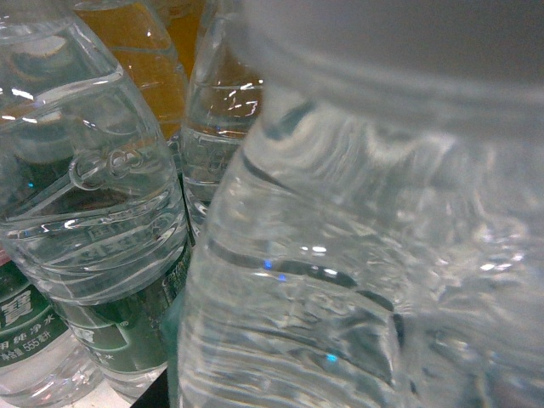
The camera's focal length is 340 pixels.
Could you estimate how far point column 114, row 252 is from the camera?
0.118 metres

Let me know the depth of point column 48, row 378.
0.179 metres

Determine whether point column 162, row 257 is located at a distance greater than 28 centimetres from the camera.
nope

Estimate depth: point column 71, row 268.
0.118 metres

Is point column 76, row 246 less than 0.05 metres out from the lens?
nope

